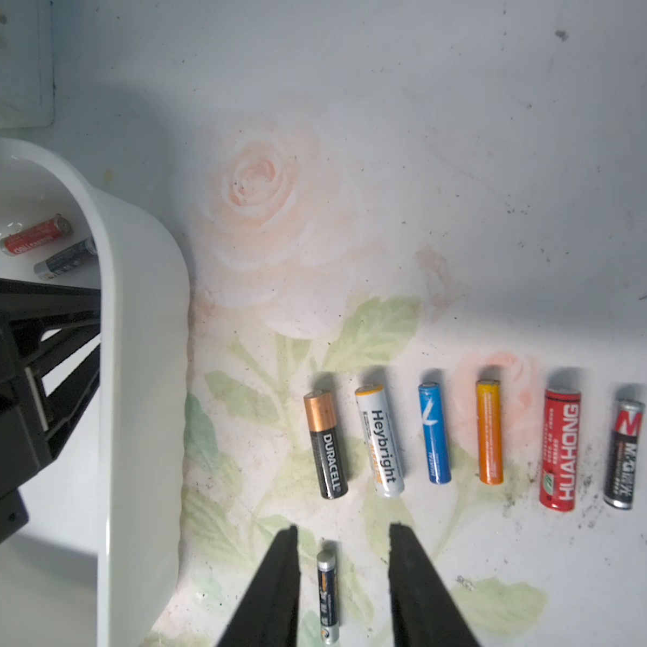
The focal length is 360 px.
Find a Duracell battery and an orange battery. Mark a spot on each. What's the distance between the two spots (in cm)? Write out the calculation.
Duracell battery: pixel (321, 414), depth ~ 17.3 cm
Orange battery: pixel (489, 407), depth ~ 16.0 cm
Gap across the image ~ 7.5 cm
Depth gap = 17.3 - 16.0 = 1.3 cm
Total distance = sqrt(gap across the image**2 + depth gap**2) = sqrt(7.5**2 + 1.3**2) = 7.6 cm
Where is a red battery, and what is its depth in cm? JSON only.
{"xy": [51, 230], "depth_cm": 20.0}
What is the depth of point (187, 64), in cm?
18.7
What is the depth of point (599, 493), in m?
0.16
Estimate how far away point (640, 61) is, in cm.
14.5
